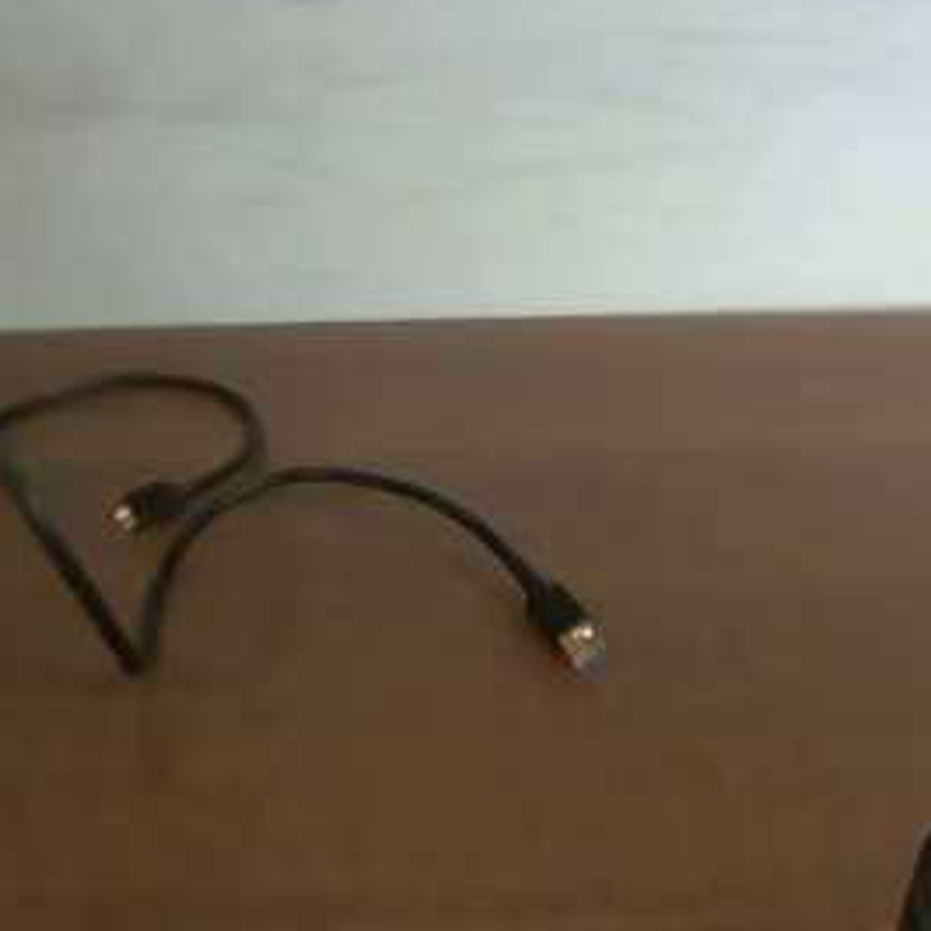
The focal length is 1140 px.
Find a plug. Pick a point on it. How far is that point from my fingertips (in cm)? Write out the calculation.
Where the fingertips would meet: pixel (374, 877), depth ≈ 9.5 cm
Plug: pixel (558, 614), depth ≈ 38.4 cm
Ahead = object depth − fingertip depth = 38.4 − 9.5 = 28.9 cm
Right of the fingertips ≈ 5.9 cm
Down from the fingertips ≈ 1.3 cm
Distance = √(ahead² + right² + down²) = √(28.9² + 5.9² + 1.3²) = 29.5 cm
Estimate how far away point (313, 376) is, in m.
0.570
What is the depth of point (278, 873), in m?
0.307
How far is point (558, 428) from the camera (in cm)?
51.5
